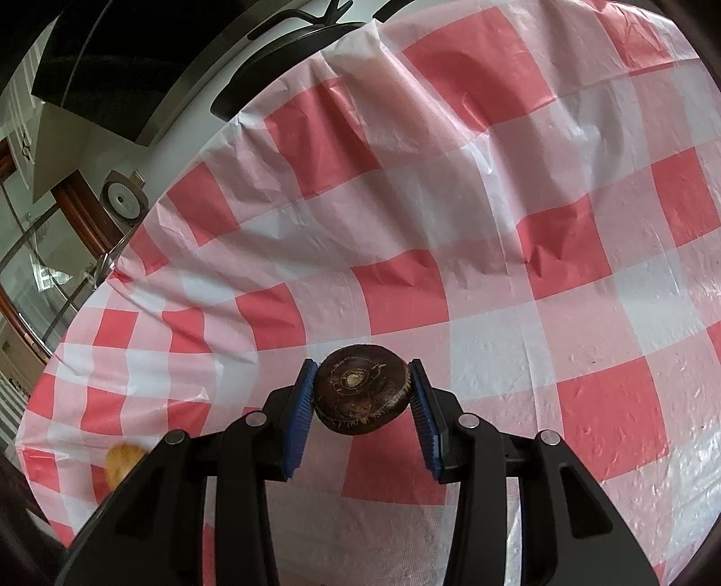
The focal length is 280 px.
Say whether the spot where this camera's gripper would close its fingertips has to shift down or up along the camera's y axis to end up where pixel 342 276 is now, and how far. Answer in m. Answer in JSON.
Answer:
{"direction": "up", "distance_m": 0.052}

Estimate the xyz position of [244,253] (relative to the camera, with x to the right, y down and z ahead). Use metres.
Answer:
(-0.087, -0.034, 0.191)

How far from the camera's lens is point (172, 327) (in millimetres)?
249

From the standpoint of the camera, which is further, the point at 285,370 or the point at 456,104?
the point at 285,370

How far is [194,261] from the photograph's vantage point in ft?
0.68

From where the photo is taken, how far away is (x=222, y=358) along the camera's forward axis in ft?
0.81

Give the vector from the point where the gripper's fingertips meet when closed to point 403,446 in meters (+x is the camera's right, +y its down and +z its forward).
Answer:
(0.021, 0.040, -0.001)

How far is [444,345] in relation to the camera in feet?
0.53

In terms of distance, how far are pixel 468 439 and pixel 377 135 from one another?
0.13 m

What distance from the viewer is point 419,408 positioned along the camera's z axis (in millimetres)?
92

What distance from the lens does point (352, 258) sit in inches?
7.00

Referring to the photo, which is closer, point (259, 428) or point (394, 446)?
point (259, 428)

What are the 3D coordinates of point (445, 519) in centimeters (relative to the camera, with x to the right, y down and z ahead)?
(3.7, 9.7, 9.0)

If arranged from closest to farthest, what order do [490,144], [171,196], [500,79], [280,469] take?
[280,469] → [500,79] → [490,144] → [171,196]

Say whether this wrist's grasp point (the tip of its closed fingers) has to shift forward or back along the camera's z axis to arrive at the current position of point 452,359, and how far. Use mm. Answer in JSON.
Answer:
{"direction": "forward", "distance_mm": 23}

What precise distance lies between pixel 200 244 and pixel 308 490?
0.19 metres

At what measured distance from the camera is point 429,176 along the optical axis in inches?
4.80

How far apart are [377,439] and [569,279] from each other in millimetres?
148

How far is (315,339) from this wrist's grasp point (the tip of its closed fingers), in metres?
0.10

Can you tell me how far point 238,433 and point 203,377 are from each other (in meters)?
0.22

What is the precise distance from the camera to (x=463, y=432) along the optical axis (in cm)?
7.1

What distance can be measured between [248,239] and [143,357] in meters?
0.20

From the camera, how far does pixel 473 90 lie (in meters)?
0.09

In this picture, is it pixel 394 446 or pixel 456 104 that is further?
pixel 394 446

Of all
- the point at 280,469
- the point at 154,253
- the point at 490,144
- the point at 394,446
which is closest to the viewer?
the point at 280,469

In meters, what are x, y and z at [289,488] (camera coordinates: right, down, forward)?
(-0.043, 0.114, 0.135)

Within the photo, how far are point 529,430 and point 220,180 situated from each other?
0.22 m
